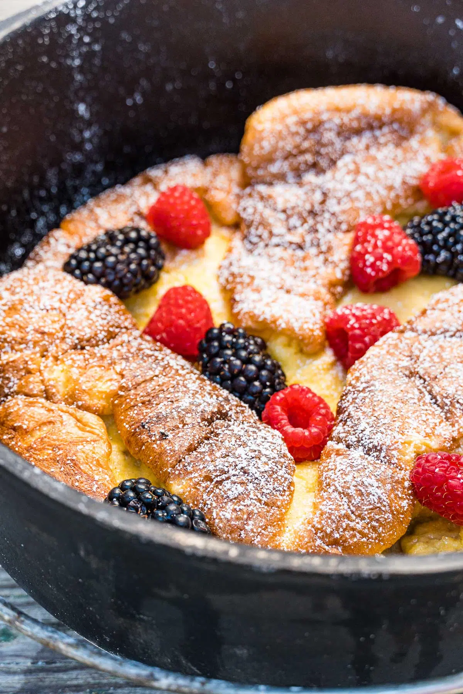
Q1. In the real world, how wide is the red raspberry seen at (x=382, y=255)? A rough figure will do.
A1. 2cm

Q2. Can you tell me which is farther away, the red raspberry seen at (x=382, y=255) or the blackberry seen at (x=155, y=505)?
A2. The red raspberry

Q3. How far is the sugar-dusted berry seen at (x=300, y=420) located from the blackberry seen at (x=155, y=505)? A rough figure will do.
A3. 6cm

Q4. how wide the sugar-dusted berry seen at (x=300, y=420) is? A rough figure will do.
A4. 2cm

